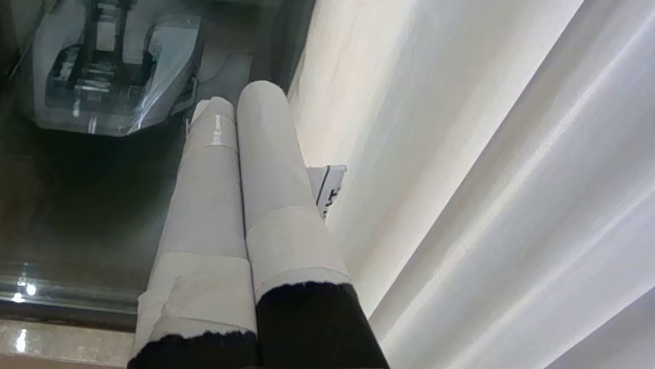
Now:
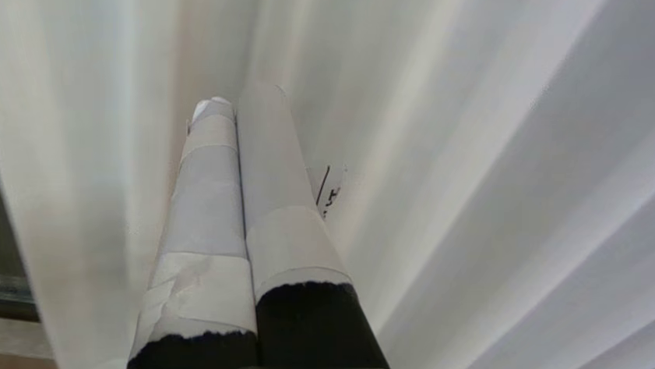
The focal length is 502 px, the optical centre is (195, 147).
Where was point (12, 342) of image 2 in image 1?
[125, 355]
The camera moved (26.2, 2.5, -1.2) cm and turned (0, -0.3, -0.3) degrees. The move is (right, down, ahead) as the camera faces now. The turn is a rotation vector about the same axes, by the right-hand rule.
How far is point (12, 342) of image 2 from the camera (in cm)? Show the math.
In image 1: (125, 355)
Lens distortion: small
With the camera's turn undone = (125, 355) rotated by (0, 0.3, 0.3) degrees = (127, 354)
Shift in x = 127 - 12 = 115 px
Pixels from centre = 127 - 195 = -68 px
Depth = (focal length · move right - pixels from centre · move ahead) / shift = (502 · 26.2 - (-68) · (-1.2)) / 115 = (13152.4 - 81.6) / 115 = 13070.8 / 115 = 113.7 cm
